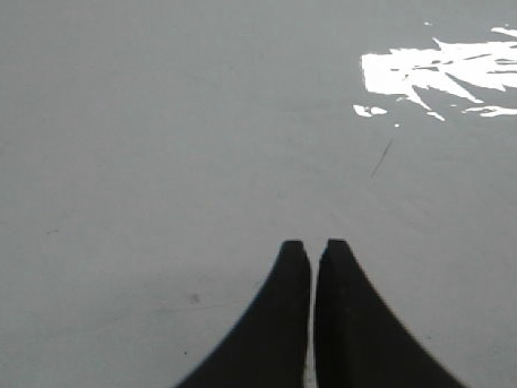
Right or left: which way to slide the gripper toward the short thin dark stroke at [381, 160]? Answer: right
How much does the wrist need to advance for the fingertips to be even with the short thin dark stroke at [381, 160]? Round it. Answer: roughly 4 in
